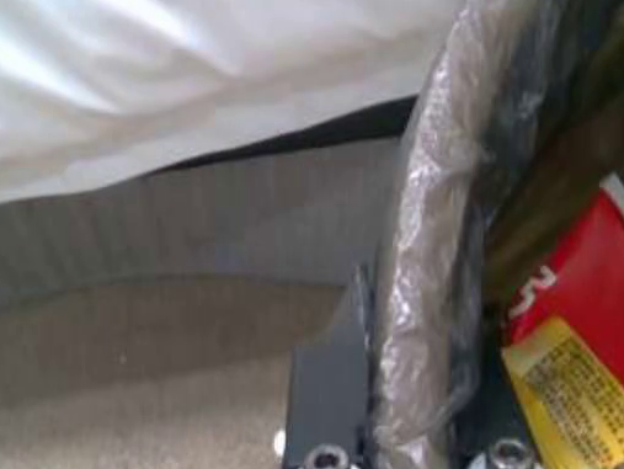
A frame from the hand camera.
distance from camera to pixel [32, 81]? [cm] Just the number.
38.9
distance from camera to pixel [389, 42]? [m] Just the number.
0.415
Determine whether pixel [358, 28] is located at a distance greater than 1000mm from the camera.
Nope.
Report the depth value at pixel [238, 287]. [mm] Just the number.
720
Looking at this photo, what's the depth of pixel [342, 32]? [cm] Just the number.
40.3
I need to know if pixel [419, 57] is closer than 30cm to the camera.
Nope.
